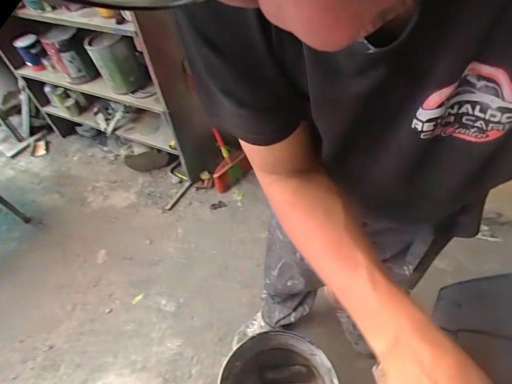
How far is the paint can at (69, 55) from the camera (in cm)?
123.8
